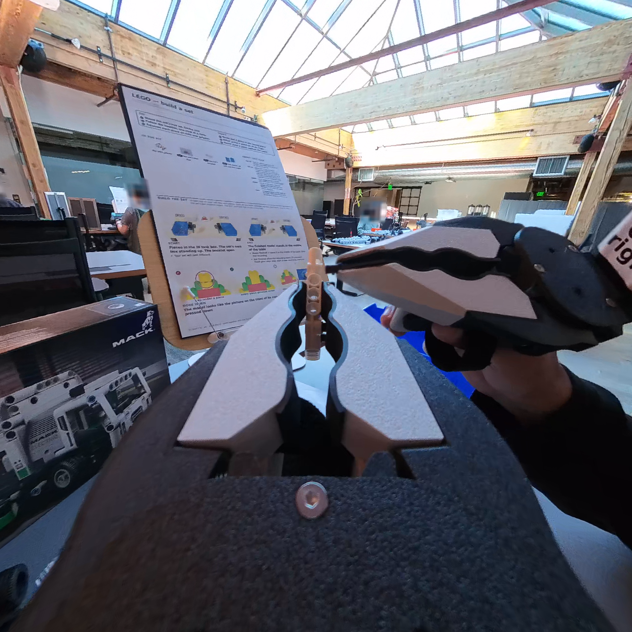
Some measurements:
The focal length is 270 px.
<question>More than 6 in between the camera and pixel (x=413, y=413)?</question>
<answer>No.</answer>
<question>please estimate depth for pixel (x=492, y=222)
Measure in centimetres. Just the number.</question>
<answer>16.8</answer>
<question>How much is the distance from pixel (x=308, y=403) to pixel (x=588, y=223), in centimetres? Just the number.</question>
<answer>539.7</answer>
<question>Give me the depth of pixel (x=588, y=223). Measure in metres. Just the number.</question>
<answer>3.733</answer>
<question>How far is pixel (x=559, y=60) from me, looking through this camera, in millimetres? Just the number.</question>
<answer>3678</answer>
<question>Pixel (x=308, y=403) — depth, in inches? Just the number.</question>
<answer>7.8</answer>
